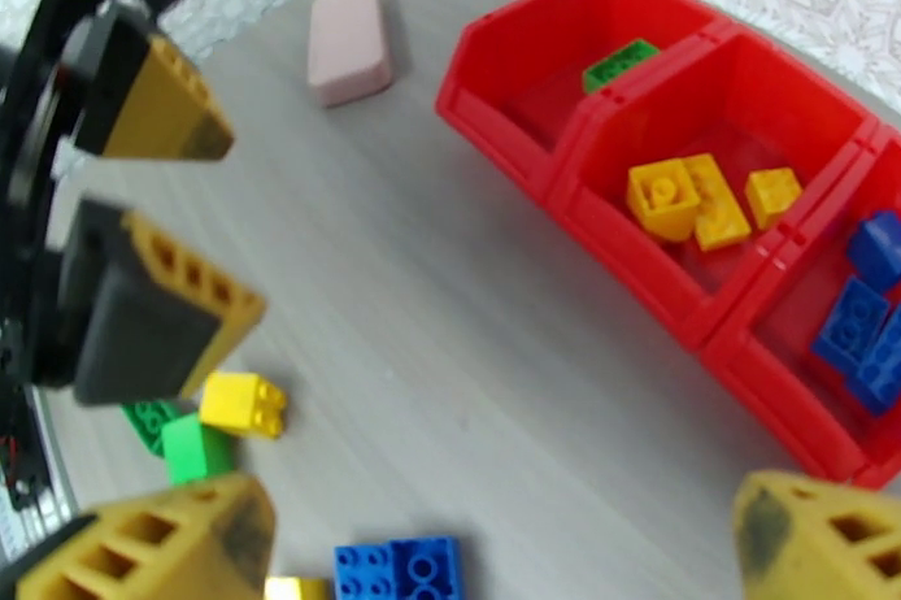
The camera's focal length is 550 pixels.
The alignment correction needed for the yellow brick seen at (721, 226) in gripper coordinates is 12 centimetres to the right and 5 centimetres down.
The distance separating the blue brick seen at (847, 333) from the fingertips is 25 centimetres.
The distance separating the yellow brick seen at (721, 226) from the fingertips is 26 centimetres.
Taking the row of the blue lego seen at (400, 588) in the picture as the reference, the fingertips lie above it.
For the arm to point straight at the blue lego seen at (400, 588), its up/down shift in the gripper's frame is 16 centimetres down.
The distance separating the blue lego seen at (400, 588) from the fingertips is 18 centimetres.
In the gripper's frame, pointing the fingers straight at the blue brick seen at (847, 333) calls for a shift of 19 centimetres to the right and 8 centimetres down.
